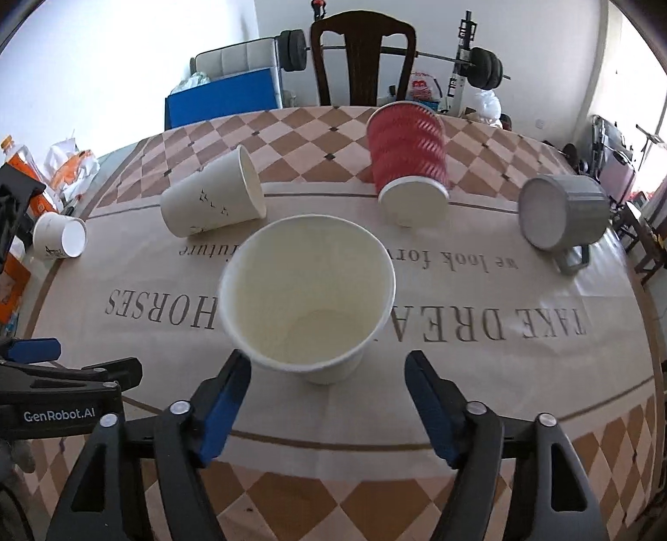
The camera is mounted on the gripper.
Operator: Find the difference in distance from the camera, the spot at [171, 262] versus the spot at [346, 241].
Options: 10 cm | 19 cm
Robot: 10 cm
Operator: Which object, the spot at [107, 342] or the spot at [509, 94], has more distance to the camera?
Options: the spot at [509, 94] | the spot at [107, 342]
Robot: the spot at [509, 94]
Operator: Can you tell how far the spot at [393, 231] is from the camera?
Options: 11 cm | 17 cm | 36 cm | 24 cm
Robot: 24 cm
Operator: Could you figure out which of the spot at [396, 171] and the spot at [343, 166] is farther away?
Options: the spot at [343, 166] | the spot at [396, 171]
Robot: the spot at [343, 166]
